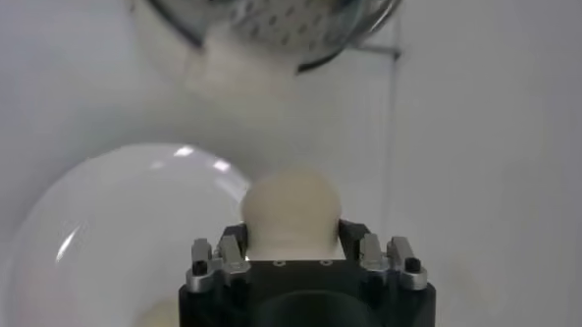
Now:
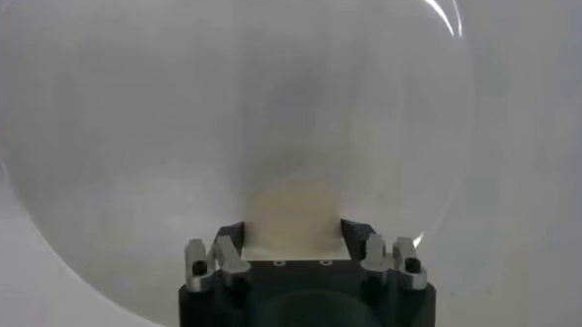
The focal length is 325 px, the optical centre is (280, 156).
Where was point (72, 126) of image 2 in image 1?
[47, 273]
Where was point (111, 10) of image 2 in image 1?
[82, 213]
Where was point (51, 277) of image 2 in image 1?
out of view
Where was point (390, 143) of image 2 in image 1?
hidden
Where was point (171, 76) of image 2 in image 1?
[109, 245]
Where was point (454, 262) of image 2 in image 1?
out of view
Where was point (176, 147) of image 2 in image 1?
[105, 284]
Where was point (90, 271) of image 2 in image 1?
out of view
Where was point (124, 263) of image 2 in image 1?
out of view
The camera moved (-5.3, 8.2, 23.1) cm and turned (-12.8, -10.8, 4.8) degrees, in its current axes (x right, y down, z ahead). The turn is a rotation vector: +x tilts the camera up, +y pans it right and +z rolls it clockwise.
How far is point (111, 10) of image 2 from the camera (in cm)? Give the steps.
Same point in image 1: (82, 213)
Lens distortion: small
Corrected for the turn = (82, 213) rotated by (12.8, 10.8, -4.8) degrees = (163, 150)
Parallax in y = 150 − 10 = 140 px
Pixels from centre = 150 − 156 = -6 px
Depth = (focal length × move down − pixels from centre × move ahead) / parallax = (325 × 8.2 − (-6) × 23.1) / 140 = (2665 − (-138.6)) / 140 = 2803.6 / 140 = 20.0 cm
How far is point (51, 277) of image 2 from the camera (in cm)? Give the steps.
Same point in image 1: out of view, so can't triangulate
Depth by eye ≈ 21.5 cm
